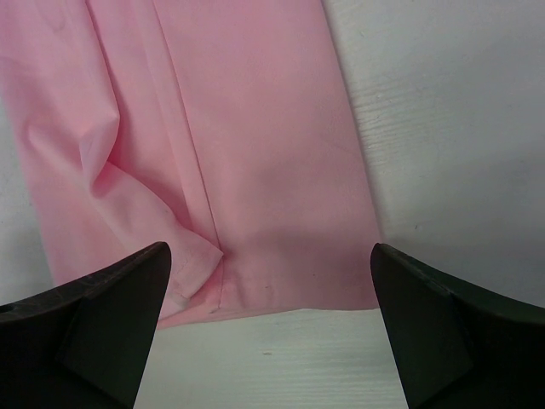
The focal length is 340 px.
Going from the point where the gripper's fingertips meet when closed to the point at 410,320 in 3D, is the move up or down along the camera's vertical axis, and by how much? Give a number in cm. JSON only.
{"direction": "down", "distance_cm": 1.8}

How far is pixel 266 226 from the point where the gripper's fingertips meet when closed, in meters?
0.049

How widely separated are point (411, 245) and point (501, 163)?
0.180 ft

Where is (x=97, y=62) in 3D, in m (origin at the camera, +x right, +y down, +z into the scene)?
(-0.121, -0.098, 0.231)

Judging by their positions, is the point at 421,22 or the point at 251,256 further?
the point at 251,256

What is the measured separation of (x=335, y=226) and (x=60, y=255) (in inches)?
8.33

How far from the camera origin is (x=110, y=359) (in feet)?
0.316

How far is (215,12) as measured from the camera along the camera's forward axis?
7.63 inches

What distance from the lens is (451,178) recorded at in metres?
0.157

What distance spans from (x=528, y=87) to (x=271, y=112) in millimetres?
119

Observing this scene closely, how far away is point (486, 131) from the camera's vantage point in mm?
150

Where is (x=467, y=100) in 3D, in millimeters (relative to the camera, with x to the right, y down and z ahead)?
(90, -47, 151)

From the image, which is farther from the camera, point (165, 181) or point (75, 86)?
point (75, 86)

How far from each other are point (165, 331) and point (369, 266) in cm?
15.3

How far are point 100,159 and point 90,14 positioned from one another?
0.344ft

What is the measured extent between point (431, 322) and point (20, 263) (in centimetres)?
33.5

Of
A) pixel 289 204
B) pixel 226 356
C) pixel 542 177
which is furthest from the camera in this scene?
pixel 226 356

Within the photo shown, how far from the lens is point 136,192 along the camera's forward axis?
211 mm

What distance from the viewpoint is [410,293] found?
10.4 centimetres

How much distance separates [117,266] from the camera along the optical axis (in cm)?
11.2

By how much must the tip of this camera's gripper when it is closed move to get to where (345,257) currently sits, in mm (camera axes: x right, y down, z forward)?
(43, 11, 33)

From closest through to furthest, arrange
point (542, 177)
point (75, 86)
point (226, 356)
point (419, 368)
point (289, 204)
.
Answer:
point (419, 368)
point (542, 177)
point (289, 204)
point (226, 356)
point (75, 86)

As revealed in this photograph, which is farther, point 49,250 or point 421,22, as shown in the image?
point 49,250

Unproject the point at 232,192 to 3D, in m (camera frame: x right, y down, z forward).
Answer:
(-0.023, -0.007, 0.204)

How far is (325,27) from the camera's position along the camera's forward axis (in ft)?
0.562

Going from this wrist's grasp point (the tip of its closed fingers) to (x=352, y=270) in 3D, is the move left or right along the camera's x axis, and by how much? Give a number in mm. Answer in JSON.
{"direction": "right", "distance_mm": 47}

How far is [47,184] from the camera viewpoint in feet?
0.837
